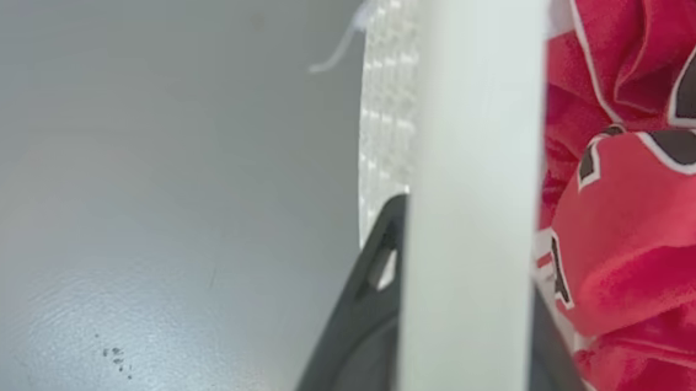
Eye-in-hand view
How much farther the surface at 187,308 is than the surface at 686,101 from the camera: 3.5 inches.
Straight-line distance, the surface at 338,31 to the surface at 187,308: 4.3 inches.
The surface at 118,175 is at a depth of 8.0 inches.
